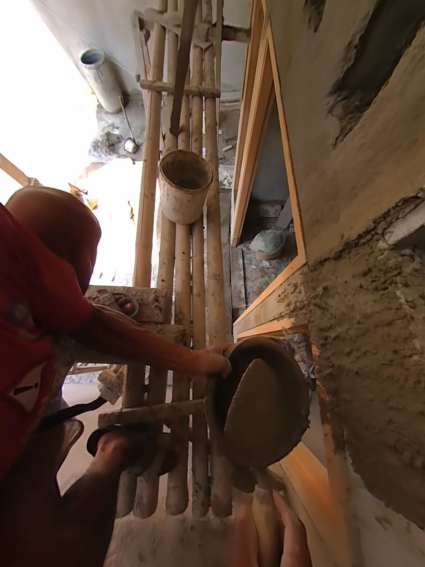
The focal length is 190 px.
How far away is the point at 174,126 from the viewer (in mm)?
1041

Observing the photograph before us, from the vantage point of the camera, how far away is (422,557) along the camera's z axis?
230 mm

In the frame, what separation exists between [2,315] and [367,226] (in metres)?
0.50

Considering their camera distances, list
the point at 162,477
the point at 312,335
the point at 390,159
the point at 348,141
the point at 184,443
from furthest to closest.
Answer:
the point at 162,477 > the point at 184,443 > the point at 312,335 > the point at 348,141 > the point at 390,159

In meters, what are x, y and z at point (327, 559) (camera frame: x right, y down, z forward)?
(0.240, 0.573, 0.387)

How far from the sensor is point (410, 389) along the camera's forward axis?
0.24 m

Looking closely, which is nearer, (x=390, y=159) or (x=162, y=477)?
(x=390, y=159)

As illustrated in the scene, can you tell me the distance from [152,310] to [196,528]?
631 millimetres

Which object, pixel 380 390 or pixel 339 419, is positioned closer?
pixel 380 390

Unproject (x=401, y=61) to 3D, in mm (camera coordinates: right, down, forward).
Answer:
(261, -307, 258)

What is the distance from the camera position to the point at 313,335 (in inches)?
18.18

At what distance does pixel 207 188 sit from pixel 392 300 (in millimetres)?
595

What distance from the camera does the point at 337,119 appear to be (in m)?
0.39

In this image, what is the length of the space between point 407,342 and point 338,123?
0.43 metres

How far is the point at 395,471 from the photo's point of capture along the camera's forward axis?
26.2cm

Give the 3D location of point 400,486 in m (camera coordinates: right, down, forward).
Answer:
(0.256, 0.277, 0.254)

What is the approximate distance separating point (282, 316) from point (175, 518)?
70.2cm

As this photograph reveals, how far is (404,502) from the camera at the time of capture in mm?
249

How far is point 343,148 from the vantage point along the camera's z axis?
373mm

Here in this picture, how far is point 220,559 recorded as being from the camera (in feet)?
1.49

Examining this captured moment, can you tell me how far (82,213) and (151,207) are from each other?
1.935 ft

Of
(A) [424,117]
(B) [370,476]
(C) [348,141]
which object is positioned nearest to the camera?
(A) [424,117]

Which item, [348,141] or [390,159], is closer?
[390,159]
